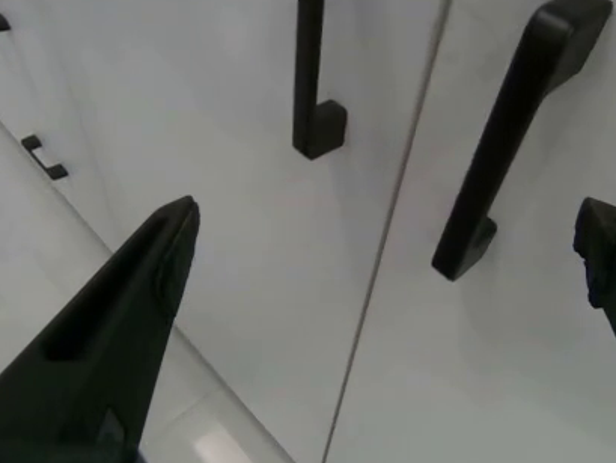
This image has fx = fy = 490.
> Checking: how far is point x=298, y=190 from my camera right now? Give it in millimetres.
259 mm
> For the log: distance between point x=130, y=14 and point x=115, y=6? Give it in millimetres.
21 mm
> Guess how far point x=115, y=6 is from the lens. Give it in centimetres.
32.4 cm
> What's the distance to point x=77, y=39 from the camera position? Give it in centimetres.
41.3 cm
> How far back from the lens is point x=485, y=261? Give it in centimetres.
18.0 cm
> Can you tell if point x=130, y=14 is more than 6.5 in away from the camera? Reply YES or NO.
YES
